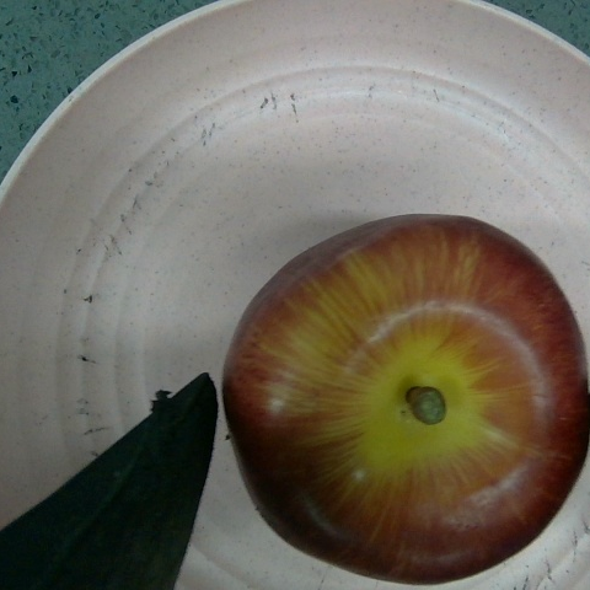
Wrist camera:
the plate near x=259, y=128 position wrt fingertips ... 4.0cm to the left; 3.6cm up; 8.8cm forward
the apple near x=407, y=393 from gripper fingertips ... 1.6cm
